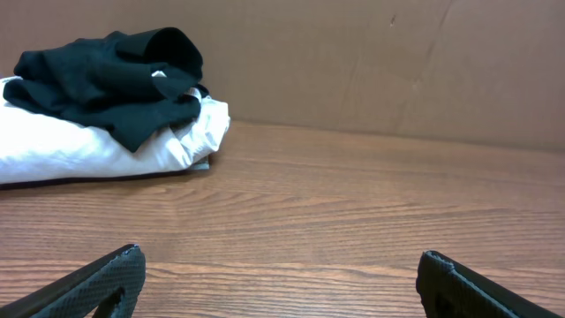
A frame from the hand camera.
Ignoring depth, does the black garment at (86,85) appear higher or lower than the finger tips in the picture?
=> Higher.
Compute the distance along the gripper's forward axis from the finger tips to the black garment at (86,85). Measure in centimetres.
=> Approximately 26.9cm.
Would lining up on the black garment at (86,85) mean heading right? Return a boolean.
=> False
